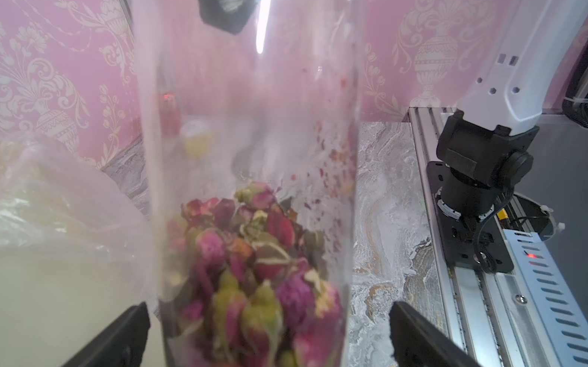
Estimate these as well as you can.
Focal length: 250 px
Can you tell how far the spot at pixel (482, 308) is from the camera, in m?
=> Approximately 0.322 m.
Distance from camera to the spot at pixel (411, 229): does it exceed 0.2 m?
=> yes
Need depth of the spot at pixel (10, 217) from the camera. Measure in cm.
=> It's roughly 9.1 cm from the lens.
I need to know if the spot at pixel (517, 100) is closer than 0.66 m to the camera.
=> yes
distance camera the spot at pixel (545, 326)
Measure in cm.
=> Its depth is about 30.6 cm.
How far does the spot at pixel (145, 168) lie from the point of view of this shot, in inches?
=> 22.2 in.
